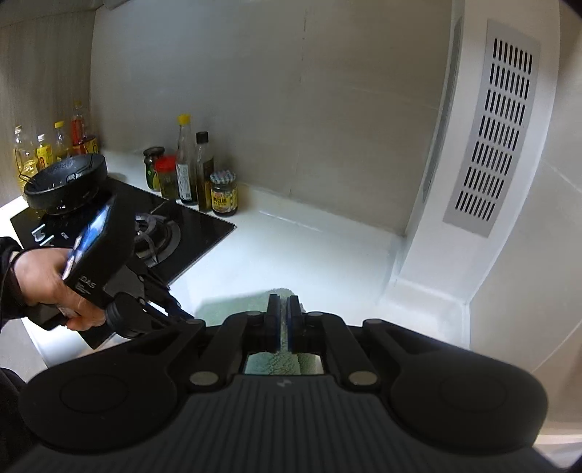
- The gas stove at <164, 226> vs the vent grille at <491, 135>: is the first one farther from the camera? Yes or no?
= yes
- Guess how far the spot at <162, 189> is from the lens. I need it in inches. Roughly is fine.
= 28
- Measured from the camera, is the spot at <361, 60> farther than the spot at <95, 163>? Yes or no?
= no
